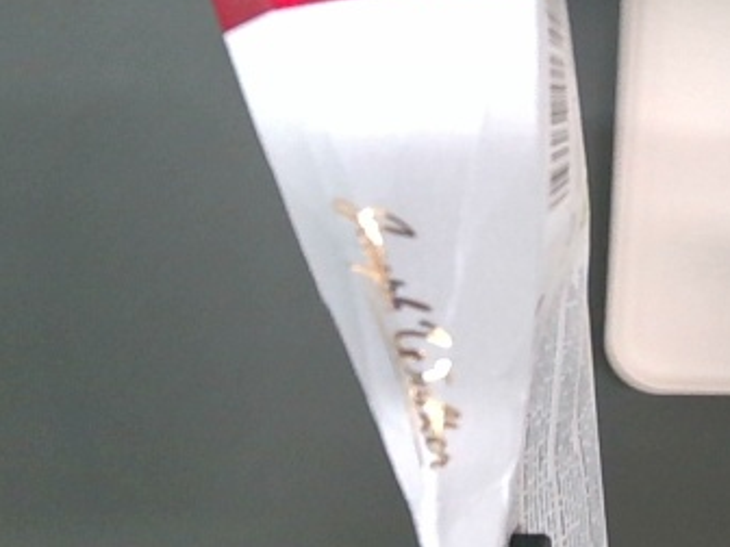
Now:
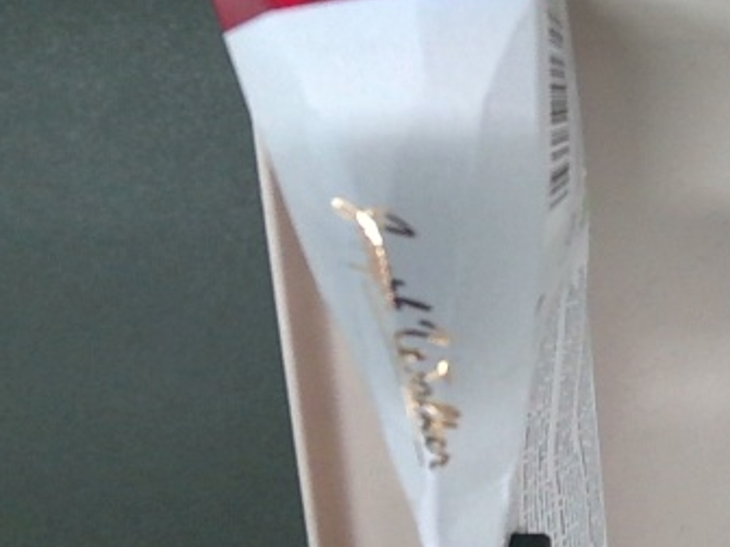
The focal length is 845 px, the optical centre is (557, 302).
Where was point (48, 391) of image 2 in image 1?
hidden
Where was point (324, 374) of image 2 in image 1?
[621, 154]
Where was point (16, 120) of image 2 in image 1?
hidden
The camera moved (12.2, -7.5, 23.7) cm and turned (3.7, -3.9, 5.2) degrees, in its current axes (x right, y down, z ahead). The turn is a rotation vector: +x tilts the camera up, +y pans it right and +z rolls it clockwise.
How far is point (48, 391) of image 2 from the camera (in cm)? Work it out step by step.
Same point in image 1: hidden, so can't triangulate
Estimated depth ≈ 22.6 cm
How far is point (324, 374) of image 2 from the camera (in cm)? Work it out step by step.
Same point in image 1: (621, 154)
Lens distortion: small
With the camera's turn undone = (621, 154) rotated by (-3.7, 3.9, -5.2) degrees = (667, 201)
Disparity in x = 667 - 324 = 343 px
Pixels from centre = 667 - 557 = 110 px
Depth = (focal length · move right - pixels from centre · move ahead) / disparity = (845 · 12.2 - 110 · 23.7) / 343 = (10309 - 2607) / 343 = 7702 / 343 = 22.5 cm
